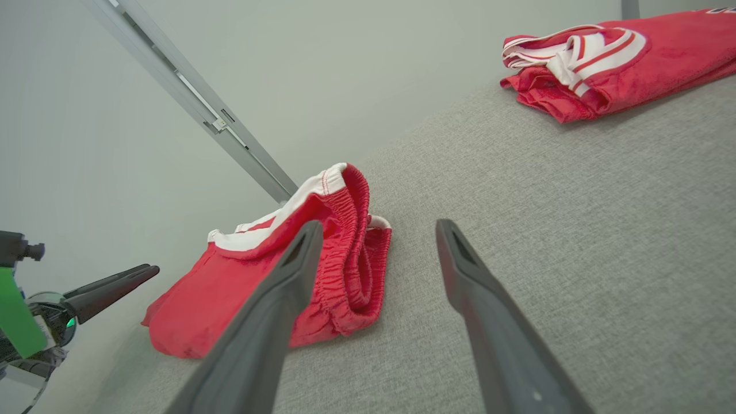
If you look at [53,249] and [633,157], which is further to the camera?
[53,249]

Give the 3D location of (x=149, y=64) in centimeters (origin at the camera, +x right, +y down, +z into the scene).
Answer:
(-45.0, -29.3, 56.6)

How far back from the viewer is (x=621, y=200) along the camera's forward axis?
15.9 centimetres

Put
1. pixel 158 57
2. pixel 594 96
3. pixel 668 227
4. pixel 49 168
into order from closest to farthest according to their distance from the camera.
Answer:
pixel 668 227 → pixel 594 96 → pixel 158 57 → pixel 49 168

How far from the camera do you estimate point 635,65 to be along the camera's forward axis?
19.3 centimetres

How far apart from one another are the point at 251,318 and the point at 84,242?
1.012 meters

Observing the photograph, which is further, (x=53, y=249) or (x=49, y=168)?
(x=53, y=249)

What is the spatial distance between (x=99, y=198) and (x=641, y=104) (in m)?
1.008

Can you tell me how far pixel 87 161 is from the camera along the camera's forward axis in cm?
64.4

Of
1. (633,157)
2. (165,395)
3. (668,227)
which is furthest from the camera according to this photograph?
(165,395)

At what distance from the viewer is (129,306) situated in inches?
18.04

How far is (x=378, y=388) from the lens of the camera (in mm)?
156

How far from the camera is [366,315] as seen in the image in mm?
176

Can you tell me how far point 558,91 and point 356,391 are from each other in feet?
0.968

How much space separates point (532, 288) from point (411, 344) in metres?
0.074

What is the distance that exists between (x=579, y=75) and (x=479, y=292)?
216 mm

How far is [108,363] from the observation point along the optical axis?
34.3 centimetres

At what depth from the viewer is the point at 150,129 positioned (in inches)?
24.91

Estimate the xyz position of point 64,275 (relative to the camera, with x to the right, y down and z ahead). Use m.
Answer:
(-0.884, 0.199, 0.785)

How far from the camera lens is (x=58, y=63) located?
534 mm

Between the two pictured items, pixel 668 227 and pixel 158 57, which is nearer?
pixel 668 227

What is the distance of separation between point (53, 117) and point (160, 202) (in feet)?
0.915

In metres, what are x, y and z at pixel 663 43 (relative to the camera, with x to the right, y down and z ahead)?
(0.221, -0.122, 0.198)
